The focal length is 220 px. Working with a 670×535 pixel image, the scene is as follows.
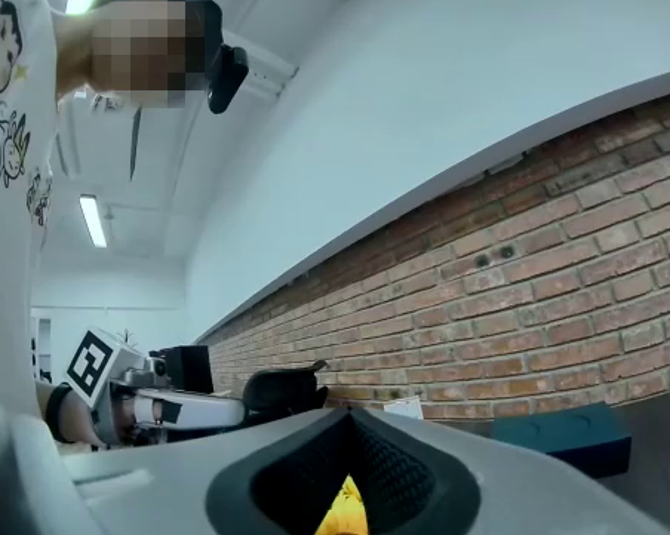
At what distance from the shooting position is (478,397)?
47.9 cm

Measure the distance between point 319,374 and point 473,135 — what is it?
1.052 m

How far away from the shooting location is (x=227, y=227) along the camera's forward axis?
1805mm

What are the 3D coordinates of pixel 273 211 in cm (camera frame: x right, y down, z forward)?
(-32.4, -30.1, 118.2)

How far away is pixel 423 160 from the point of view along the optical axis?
56.6 cm

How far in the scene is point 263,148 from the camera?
1.430 meters

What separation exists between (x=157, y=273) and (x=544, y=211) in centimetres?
449.1

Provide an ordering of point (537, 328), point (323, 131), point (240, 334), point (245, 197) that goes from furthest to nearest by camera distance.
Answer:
point (240, 334) > point (245, 197) > point (323, 131) > point (537, 328)

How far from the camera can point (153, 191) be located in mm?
2271

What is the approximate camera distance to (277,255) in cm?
108.6

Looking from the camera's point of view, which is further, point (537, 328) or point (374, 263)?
point (374, 263)

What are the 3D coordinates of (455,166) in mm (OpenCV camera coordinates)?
(295, -260, 506)

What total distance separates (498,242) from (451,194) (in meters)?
0.204

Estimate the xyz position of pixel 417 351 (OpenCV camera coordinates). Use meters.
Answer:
(0.258, 0.261, 0.641)

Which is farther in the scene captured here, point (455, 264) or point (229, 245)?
point (229, 245)

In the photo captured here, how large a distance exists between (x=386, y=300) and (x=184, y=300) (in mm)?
3786

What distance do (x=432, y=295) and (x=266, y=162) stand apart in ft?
4.133

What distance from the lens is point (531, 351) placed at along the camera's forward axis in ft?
1.338

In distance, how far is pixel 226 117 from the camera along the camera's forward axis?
174.9 centimetres

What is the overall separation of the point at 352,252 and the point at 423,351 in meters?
0.469

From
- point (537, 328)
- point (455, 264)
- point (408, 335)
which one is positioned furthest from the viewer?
point (408, 335)

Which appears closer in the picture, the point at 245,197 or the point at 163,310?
the point at 245,197

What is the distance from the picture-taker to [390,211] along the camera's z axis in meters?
0.671
